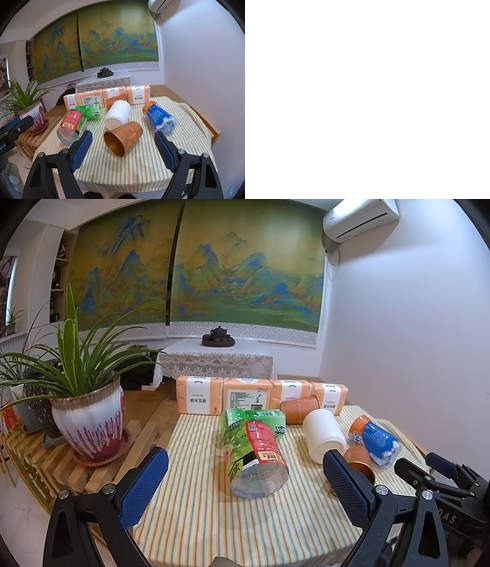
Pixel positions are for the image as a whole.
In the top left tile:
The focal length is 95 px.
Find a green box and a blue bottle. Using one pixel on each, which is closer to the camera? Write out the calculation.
Green box: pixel (91, 112), depth ≈ 35.3 cm
Blue bottle: pixel (159, 117), depth ≈ 24.6 cm
Depths: 24.6 < 35.3
Answer: blue bottle
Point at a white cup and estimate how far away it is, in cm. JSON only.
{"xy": [118, 113], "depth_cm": 27.7}
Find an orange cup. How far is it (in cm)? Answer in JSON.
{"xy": [123, 139], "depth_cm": 19.0}
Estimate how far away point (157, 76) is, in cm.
174.9
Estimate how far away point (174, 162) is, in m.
0.059
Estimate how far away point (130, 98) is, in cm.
44.3
